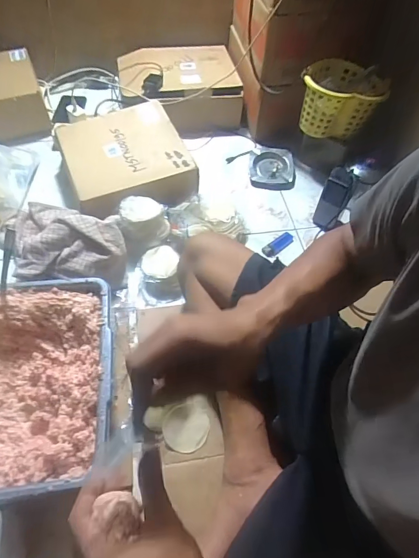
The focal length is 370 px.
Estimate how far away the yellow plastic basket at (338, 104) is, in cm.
87.9
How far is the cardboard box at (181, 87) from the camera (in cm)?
107.2
